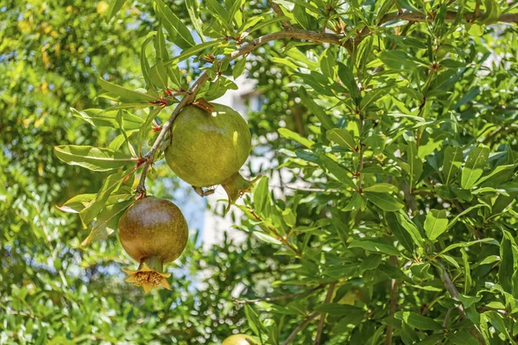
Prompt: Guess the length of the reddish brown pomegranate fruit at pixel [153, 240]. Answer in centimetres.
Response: 7.5

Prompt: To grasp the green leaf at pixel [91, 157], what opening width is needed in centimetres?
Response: 1.8

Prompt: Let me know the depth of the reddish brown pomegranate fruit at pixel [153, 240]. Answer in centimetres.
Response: 75.7

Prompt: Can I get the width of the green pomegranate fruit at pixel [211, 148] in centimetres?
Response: 6.8

